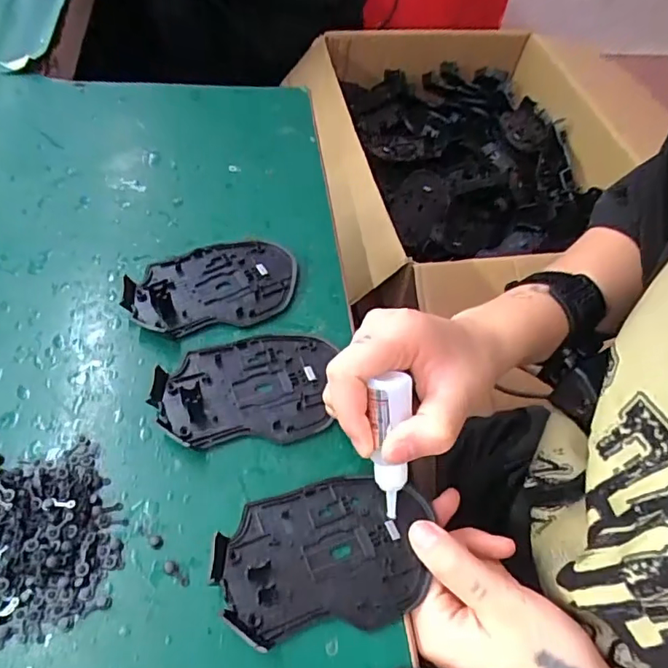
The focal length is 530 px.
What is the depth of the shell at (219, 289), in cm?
35.3
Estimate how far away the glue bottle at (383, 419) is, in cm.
26.7
